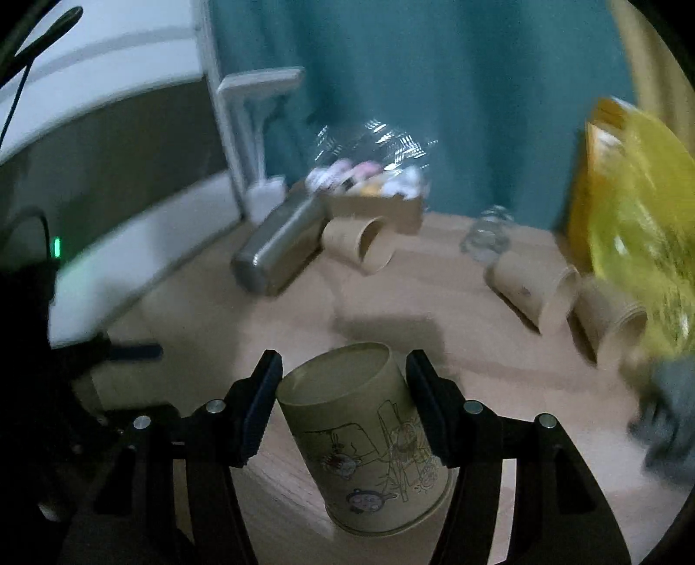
less depth (the surface at (340, 119) vs the surface at (361, 365)) ... The surface at (361, 365)
the surface at (378, 436) camera range ... 8.4 cm
depth order the surface at (336, 388) vs the surface at (472, 259) - farther ... The surface at (472, 259)
